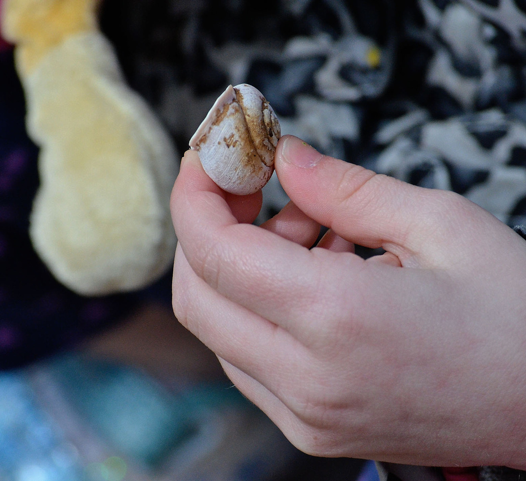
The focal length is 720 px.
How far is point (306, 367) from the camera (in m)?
0.17
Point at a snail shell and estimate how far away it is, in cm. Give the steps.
Location: (238, 140)
Edge pixels: (235, 193), (242, 84)
Size in the image = √((242 - 235)² + (193 - 84)²) = 109 px
Physical size ≈ 2.8 cm
Depth = focal length × physical size / size in the image = 720 × 2.8 / 109 = 18.5 cm
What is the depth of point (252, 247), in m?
0.17
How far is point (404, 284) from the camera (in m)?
0.16
